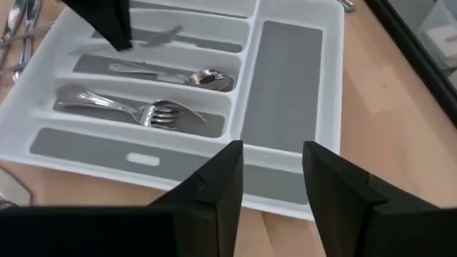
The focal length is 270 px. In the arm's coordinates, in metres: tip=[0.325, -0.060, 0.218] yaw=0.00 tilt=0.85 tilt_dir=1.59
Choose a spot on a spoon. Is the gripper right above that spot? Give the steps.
Spoon: at (204, 77)
Where the gripper would land: (262, 218)
Gap right in the picture ≈ -0.076 m
Gap up in the picture ≈ 0.175 m
Picture right, in the arm's axes = (cos(yaw), sin(yaw)) = (cos(0.00), sin(0.00)) = (1.000, 0.000)
Picture up, in the arm's axes = (-sin(yaw), cos(yaw)) = (0.000, 1.000)
Move = gap right · picture right + gap up · picture up = -0.076 · (1.000, 0.000) + 0.175 · (0.000, 1.000) = (-0.076, 0.175) m
New position = tip + move = (0.325, -0.060) + (-0.076, 0.175) = (0.249, 0.115) m
Length of the move = √((-0.076)² + 0.175²) = 0.191 m
Lined up (within 0.02 m)? 0.191 ≥ 0.02, so no
